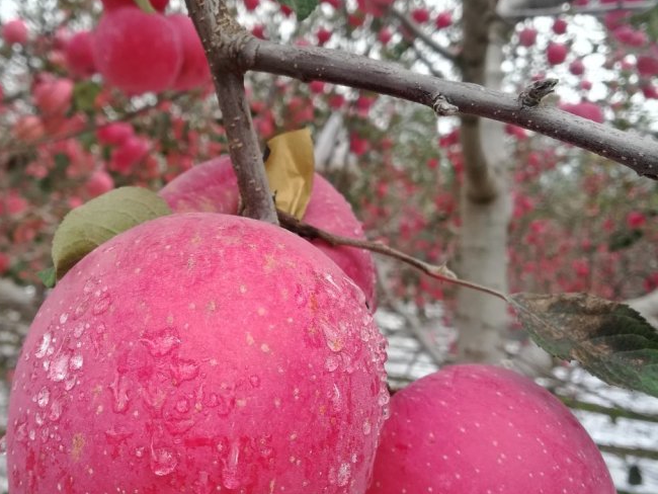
[INFO] farther object (the large red apple with water droplets at (194, 421) | the yellow leaf at (291, 170)): the yellow leaf
